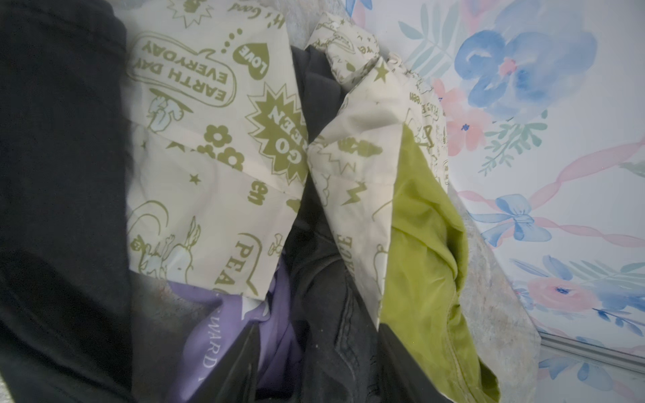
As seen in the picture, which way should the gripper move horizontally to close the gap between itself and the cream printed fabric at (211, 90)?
Left.
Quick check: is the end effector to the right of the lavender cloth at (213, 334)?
Yes.
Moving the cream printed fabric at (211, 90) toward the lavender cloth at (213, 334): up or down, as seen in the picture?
Down.
